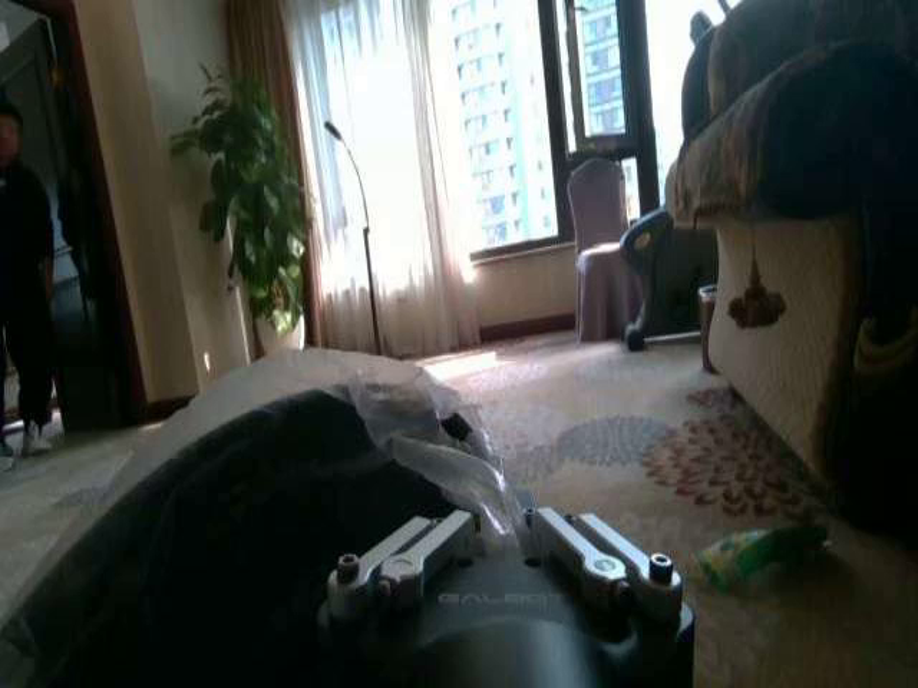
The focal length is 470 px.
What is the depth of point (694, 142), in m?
1.25
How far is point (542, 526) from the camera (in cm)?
17.9
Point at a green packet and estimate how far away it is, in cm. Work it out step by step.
Position in the image: (735, 558)
Edge pixels: (704, 572), (819, 526)
Size in pixels = sqrt((819 - 704)^2 + (572 - 526)^2) = 124 px
True size ≈ 20.3 cm
Depth = focal length * true size / size in pixels = 470 * 20.3 / 124 = 76.9 cm
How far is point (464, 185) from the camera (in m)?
3.63
